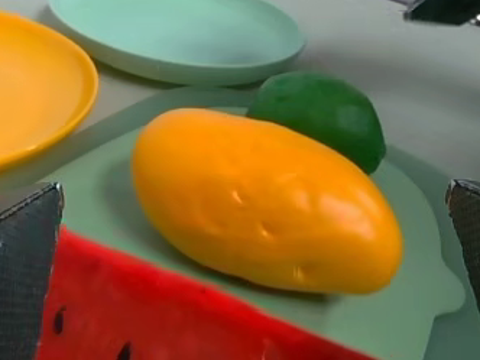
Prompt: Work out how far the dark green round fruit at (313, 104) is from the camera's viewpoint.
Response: The dark green round fruit at (313, 104) sits about 10.8 inches away.

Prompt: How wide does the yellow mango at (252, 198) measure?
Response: 2.5 inches

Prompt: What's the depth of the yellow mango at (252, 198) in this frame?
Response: It's about 8.2 inches away.

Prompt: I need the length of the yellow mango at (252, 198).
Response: Estimated 4.3 inches.

